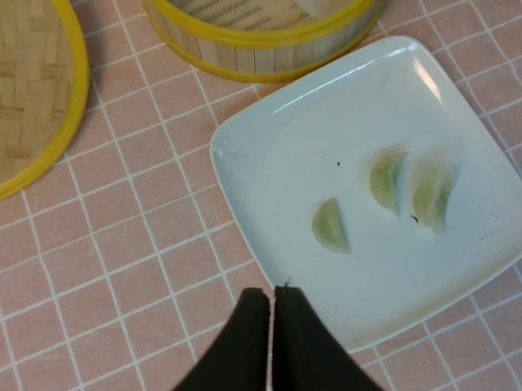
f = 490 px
Question: Measure the green dumpling located at column 327, row 226 for me, longest side.
Answer: 4.4 centimetres.

Question: Looking at the picture, what's the actual width of the green dumpling located at column 327, row 226?
Answer: 2.5 centimetres.

